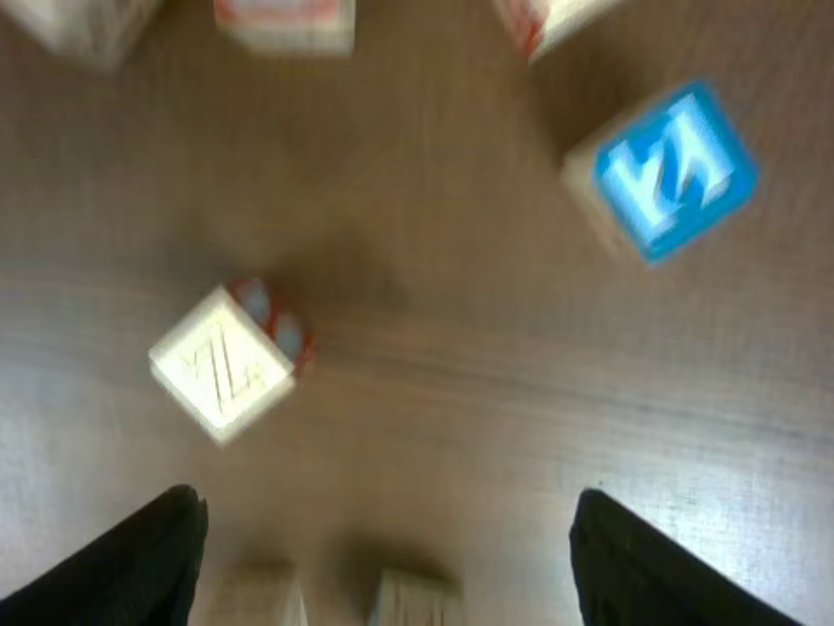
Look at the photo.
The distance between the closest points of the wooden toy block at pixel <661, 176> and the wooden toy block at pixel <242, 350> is 8.8cm.
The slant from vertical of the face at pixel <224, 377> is 88 deg.
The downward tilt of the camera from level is 77 deg.
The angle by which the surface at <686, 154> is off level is 1 deg.
